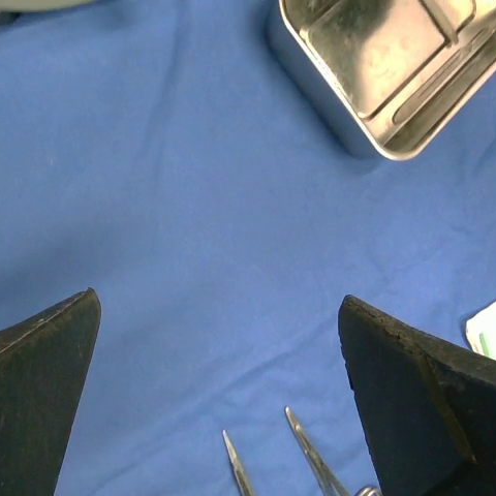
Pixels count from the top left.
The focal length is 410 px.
Estimate the left/right move needed to align the gripper with the scissors. A rough figure will do. -> Compared with the fingertips, the scissors sit off to the side by 3 in to the right.
Would a 2.5 in advance of the TCP along its approach vector fall short of the blue cloth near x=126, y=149? -> yes
Does the hand's line of travel pass the blue cloth at a distance of 2 in or less? -> no
